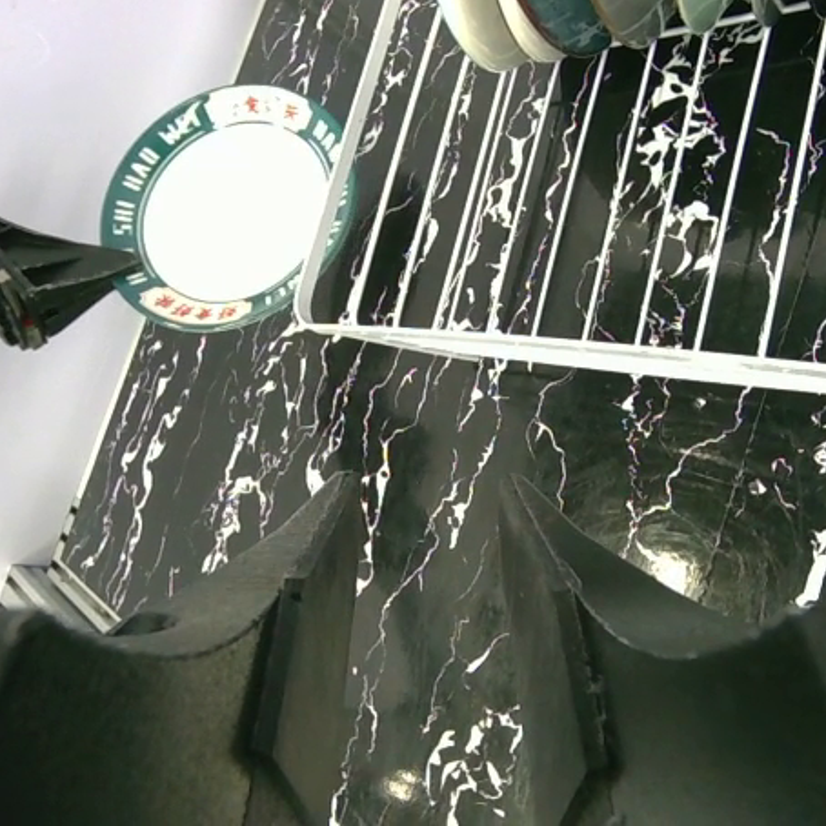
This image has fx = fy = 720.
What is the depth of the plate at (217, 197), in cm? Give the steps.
Actual span ≈ 19.5 cm
Edge pixels: (177, 329), (249, 86)
Apparent span = sqrt((249 - 177)^2 + (329 - 86)^2) = 253 px
Distance = focal length * actual span / apparent span = 720 * 19.5 / 253 = 55.5 cm
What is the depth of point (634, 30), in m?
0.335
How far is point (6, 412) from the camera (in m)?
0.722
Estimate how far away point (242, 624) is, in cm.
7.2
